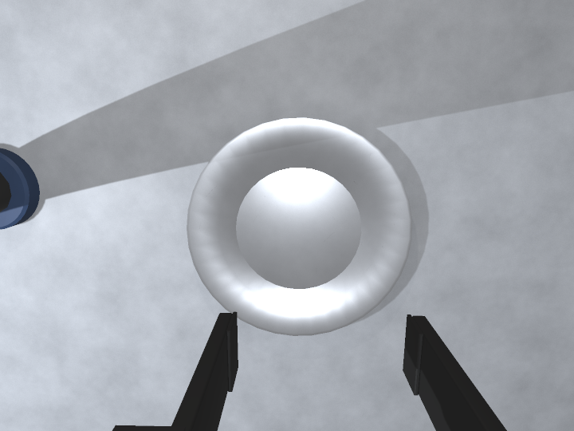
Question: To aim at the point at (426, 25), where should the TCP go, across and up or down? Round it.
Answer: 0.12 m to the right and 0.18 m up, roughly.

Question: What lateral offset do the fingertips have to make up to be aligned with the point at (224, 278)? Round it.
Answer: Around 0.09 m to the left.

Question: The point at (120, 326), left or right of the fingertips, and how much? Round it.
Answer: Something like 0.22 m to the left.

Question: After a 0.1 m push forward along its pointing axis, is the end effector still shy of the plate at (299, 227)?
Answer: Yes

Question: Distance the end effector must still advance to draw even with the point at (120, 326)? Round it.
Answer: Close to 0.30 m.

